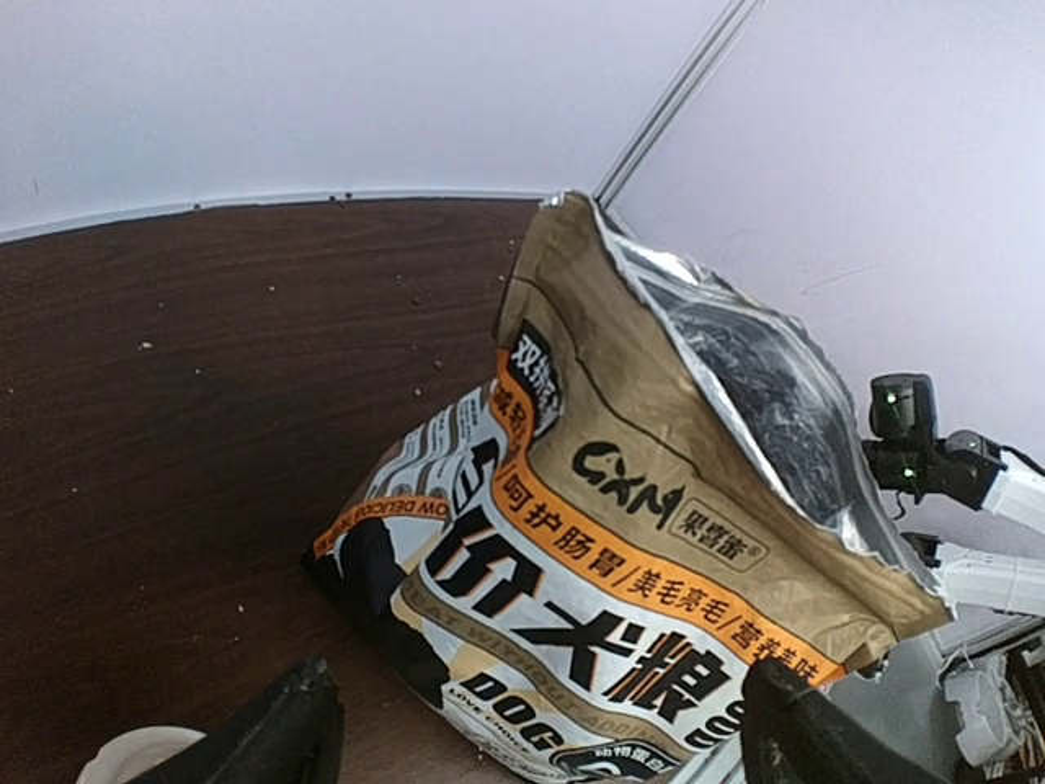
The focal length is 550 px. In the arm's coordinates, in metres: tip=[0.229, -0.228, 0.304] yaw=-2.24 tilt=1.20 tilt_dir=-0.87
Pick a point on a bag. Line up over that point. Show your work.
Bag: at (644, 515)
Spot straight below the gripper: (333, 757)
Offset right in the image ≈ 0.046 m
Offset up in the image ≈ 0.063 m
Image right, in the arm's axes = (cos(yaw), sin(yaw)) = (cos(-2.24), sin(-2.24)) = (-0.620, -0.784)
Image up, in the arm's axes = (-sin(yaw), cos(yaw)) = (0.784, -0.620)
Move = offset right * image right + offset up * image up = 0.046 * (-0.620, -0.784) + 0.063 * (0.784, -0.620) = (0.021, -0.075) m
Target = tip + move = (0.229, -0.228) + (0.021, -0.075) = (0.250, -0.303) m
Length of the move = sqrt(0.021^2 + (-0.075)^2) = 0.078 m
Already lined up (within 0.02 m)? 0.078 >= 0.02, so no
